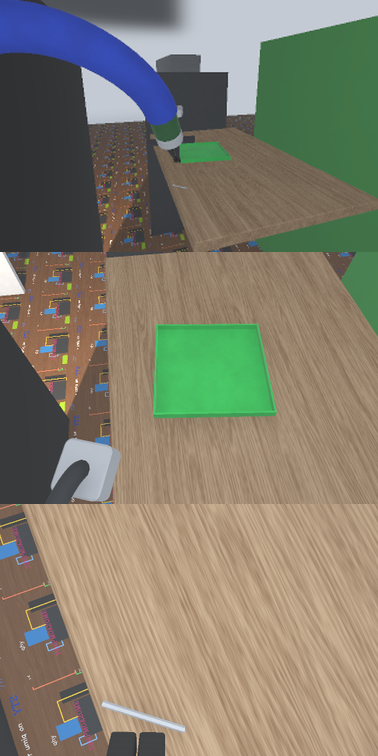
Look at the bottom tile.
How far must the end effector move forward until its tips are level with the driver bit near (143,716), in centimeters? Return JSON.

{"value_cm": 7.0}

